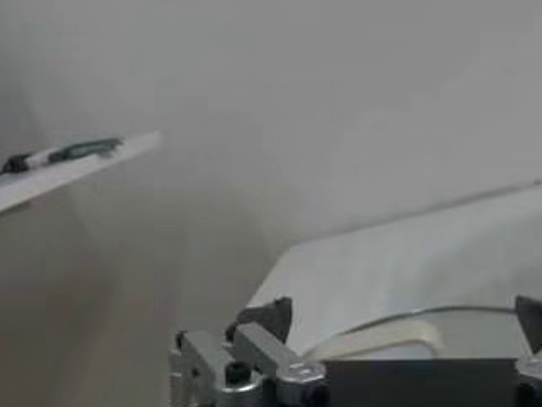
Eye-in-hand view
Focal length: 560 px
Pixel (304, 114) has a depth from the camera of 75.3 centimetres.
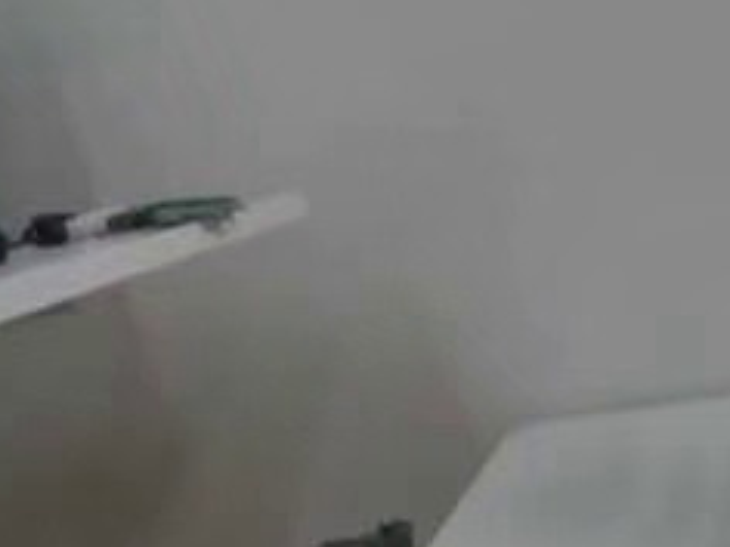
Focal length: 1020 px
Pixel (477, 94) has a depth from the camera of 74.0 centimetres.
